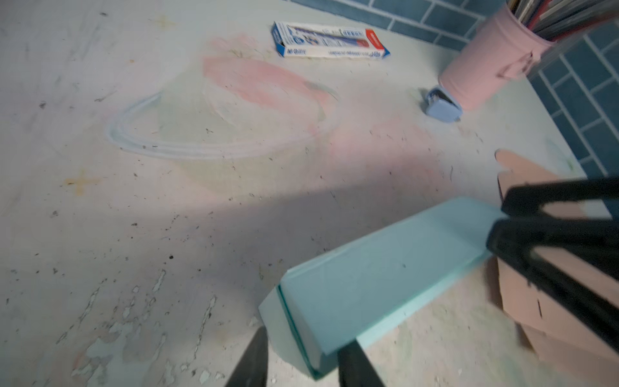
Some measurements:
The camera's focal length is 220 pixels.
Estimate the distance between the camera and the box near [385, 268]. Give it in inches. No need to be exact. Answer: Roughly 4 in from the viewpoint.
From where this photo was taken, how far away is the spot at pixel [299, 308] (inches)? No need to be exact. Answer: Close to 4 in.
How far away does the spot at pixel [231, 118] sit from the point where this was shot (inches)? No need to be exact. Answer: 10 in.
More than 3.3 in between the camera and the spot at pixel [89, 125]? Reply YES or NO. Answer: YES.
